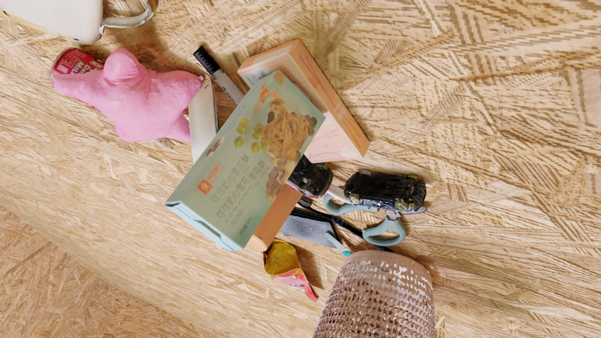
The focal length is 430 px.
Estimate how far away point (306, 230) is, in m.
0.758
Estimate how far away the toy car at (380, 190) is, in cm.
53.9
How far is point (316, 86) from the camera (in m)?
0.482
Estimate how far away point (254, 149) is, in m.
0.403
